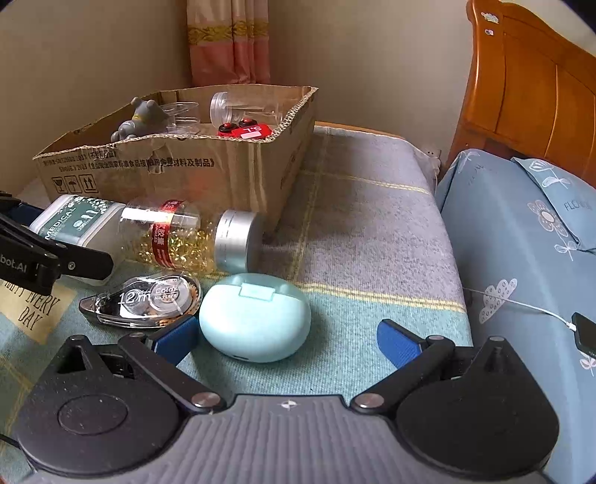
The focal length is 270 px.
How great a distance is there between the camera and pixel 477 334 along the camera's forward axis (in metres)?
0.478

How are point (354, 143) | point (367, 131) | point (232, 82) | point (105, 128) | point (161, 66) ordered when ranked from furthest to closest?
point (232, 82)
point (161, 66)
point (367, 131)
point (354, 143)
point (105, 128)

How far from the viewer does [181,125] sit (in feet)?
1.042

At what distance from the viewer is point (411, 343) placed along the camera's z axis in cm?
9.8

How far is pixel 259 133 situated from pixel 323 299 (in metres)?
0.163

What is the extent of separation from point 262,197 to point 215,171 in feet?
0.114

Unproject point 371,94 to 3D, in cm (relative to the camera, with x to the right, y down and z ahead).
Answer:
(31.4, -60.5, 88.3)

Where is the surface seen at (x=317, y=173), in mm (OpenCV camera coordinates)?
(31, -87, 285)

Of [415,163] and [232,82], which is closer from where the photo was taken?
[415,163]

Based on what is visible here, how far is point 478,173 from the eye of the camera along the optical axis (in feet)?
2.017

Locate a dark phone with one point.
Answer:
(587,333)

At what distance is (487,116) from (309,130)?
760 millimetres

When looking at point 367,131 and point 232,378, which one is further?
point 367,131

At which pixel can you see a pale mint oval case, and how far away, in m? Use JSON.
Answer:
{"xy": [255, 317], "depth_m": 0.134}

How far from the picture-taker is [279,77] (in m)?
0.913

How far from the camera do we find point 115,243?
0.168 metres

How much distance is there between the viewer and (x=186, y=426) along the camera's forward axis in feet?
0.152

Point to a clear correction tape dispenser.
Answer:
(142, 302)

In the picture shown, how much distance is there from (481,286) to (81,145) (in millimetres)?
760

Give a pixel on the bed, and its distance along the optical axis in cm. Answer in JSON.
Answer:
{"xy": [365, 231], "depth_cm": 21.7}

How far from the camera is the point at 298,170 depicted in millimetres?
278
